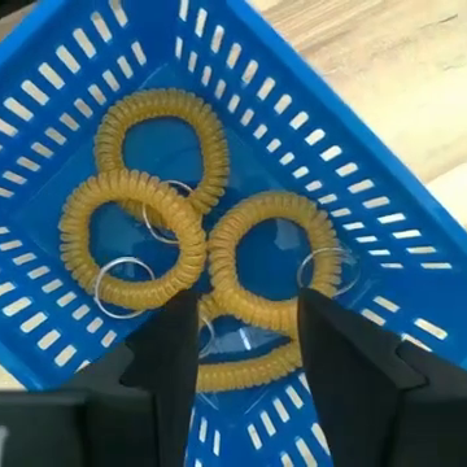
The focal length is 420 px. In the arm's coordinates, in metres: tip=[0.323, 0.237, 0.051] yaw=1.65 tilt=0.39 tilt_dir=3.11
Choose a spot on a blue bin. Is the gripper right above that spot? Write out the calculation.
Blue bin: pixel (404, 253)
Going straight down, the gripper lands at: (235, 294)
Error right in the picture ≈ 0.055 m
Error up in the picture ≈ 0.015 m
Picture right, in the arm's axes = (cos(yaw), sin(yaw)) = (cos(1.65), sin(1.65)) = (-0.079, 0.997)
Picture up, in the arm's axes = (-sin(yaw), cos(yaw)) = (-0.997, -0.079)
Move = error right × picture right + error up × picture up = 0.055 × (-0.079, 0.997) + 0.015 × (-0.997, -0.079) = (-0.019, 0.054) m
Goal = tip + move = (0.323, 0.237) + (-0.019, 0.054) = (0.304, 0.291) m
Length of the move = √((-0.019)² + 0.054²) = 0.057 m
Lined up (within 0.02 m)? 0.057 ≥ 0.02, so no
